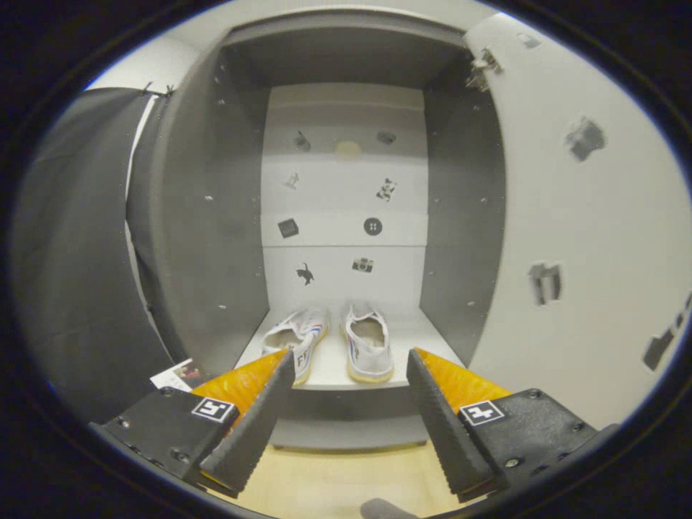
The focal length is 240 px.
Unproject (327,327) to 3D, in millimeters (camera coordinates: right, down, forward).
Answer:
(-35, 145, 423)

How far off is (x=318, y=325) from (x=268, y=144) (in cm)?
42.3

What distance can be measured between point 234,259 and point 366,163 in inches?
12.98

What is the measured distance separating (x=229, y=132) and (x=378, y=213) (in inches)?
12.98

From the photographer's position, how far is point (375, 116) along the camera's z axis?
42.5cm

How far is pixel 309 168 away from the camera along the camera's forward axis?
44.5cm

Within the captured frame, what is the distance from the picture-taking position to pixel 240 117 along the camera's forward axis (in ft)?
0.968

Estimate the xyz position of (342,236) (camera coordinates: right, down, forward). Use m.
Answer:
(-0.008, -0.055, 0.477)

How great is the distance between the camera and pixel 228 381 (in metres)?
0.097

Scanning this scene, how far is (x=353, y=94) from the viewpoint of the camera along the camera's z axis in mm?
407

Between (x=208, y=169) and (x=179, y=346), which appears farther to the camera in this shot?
(x=179, y=346)

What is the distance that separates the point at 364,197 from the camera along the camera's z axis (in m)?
0.463

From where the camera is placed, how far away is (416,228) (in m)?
0.478

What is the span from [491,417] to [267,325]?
1.429 feet

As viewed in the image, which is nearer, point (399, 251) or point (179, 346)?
point (399, 251)

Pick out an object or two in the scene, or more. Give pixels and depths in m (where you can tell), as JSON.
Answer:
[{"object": "pale wooden floor", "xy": [336, 476]}, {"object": "light grey cabinet door", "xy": [574, 238]}, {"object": "grey shoe cabinet", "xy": [207, 216], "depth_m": 0.258}]

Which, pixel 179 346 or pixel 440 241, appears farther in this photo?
pixel 179 346

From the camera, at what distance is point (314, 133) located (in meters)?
0.429
